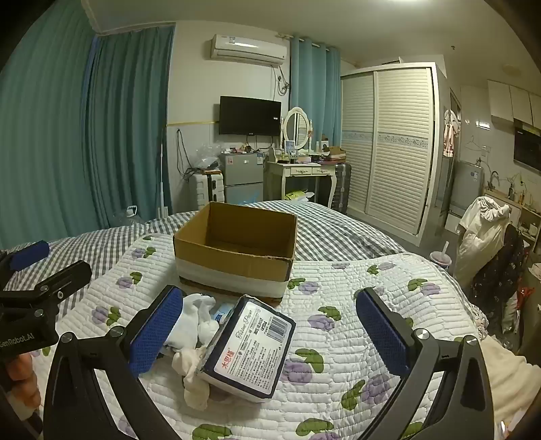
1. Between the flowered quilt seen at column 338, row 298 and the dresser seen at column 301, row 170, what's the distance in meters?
1.942
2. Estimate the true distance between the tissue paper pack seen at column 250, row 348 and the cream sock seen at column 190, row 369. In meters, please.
0.080
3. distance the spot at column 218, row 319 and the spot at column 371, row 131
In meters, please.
2.653
